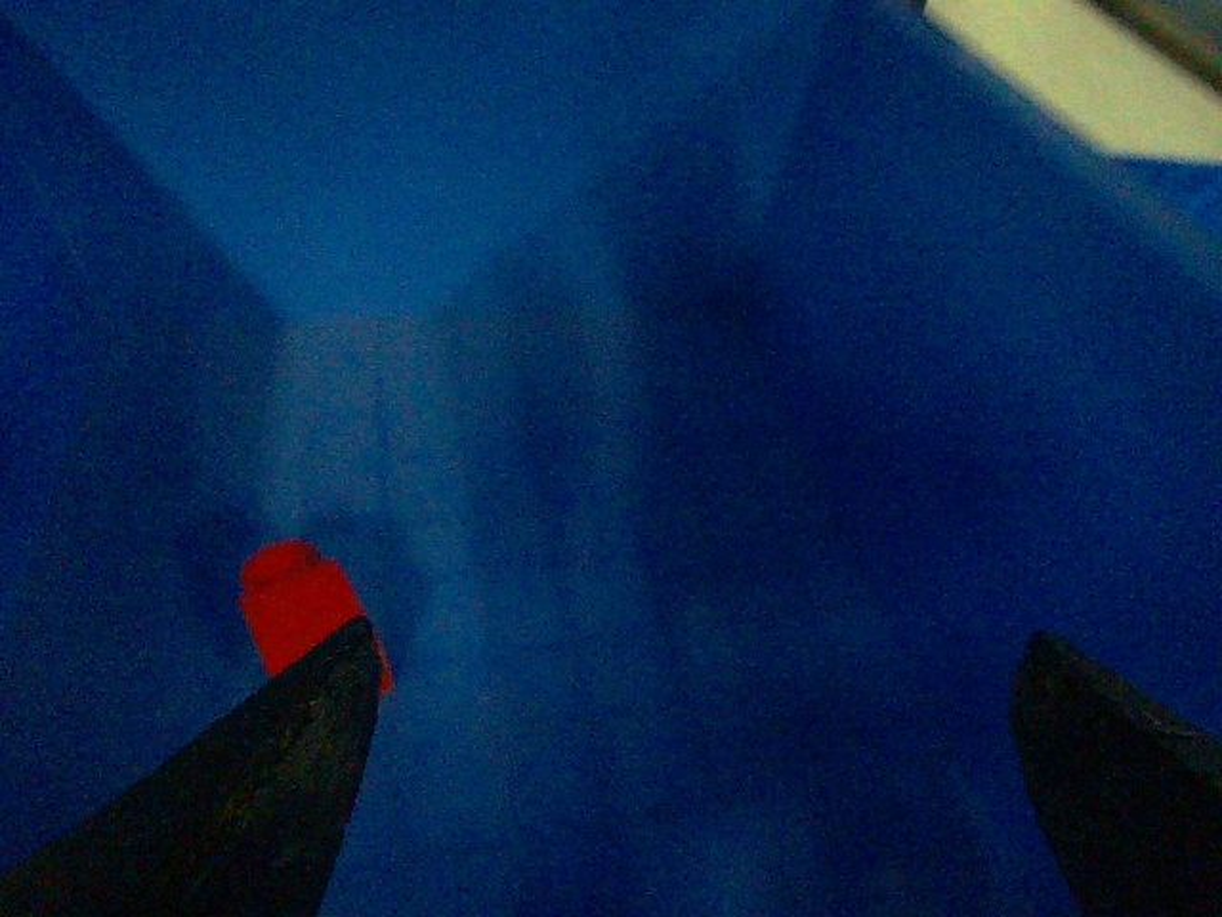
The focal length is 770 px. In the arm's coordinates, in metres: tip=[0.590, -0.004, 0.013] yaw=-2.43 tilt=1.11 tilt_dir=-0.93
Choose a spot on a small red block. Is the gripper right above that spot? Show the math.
Small red block: pixel (293, 598)
Spot straight below the gripper: (578, 836)
Error right in the image ≈ -0.094 m
Error up in the image ≈ 0.058 m
Image right, in the arm's axes = (cos(yaw), sin(yaw)) = (cos(-2.43), sin(-2.43)) = (-0.757, -0.653)
Image up, in the arm's axes = (-sin(yaw), cos(yaw)) = (0.653, -0.757)
Move = error right × image right + error up × image up = -0.094 × (-0.757, -0.653) + 0.058 × (0.653, -0.757) = (0.109, 0.017) m
Goal = tip + move = (0.590, -0.004) + (0.109, 0.017) = (0.699, 0.013) m
Length of the move = √(0.109² + 0.017²) = 0.110 m
Lined up (within 0.02 m)? 0.110 ≥ 0.02, so no
